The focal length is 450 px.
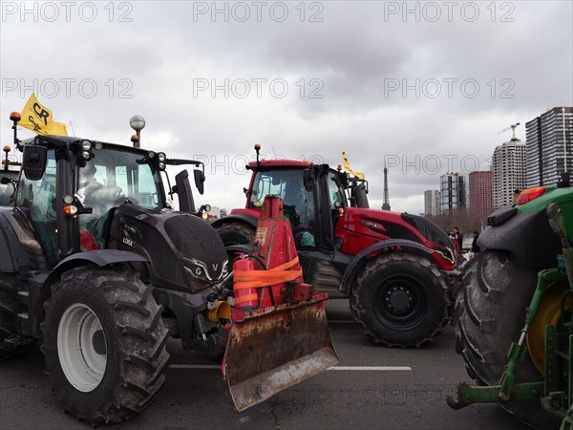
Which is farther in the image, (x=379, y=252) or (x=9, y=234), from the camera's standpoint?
(x=379, y=252)

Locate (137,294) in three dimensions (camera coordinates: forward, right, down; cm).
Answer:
(359, -118, 63)

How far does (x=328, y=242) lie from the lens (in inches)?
267

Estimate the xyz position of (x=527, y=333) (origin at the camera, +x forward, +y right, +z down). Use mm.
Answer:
(2803, 1491, 729)

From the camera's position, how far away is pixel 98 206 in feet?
14.7

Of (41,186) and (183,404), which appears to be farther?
(41,186)

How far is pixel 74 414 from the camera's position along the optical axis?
11.9 ft

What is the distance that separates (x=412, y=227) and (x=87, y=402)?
481 centimetres

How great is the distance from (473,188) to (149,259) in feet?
28.8

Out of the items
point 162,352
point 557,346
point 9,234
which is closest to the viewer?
point 557,346

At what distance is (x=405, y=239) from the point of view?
21.5 ft

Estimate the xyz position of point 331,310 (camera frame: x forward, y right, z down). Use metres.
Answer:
(8.43, 0.84, 1.77)

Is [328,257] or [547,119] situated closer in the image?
[547,119]

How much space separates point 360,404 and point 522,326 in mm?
1655

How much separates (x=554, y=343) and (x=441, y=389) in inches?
72.7

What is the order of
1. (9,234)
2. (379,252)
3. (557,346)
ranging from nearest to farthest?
1. (557,346)
2. (9,234)
3. (379,252)

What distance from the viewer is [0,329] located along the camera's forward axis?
14.6 ft

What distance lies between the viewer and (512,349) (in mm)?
2814

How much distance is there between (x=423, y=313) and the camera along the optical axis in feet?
19.2

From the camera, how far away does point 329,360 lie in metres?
4.25

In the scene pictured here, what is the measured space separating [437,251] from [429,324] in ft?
3.98

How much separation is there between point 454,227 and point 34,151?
698 inches

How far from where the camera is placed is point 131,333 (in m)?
3.39
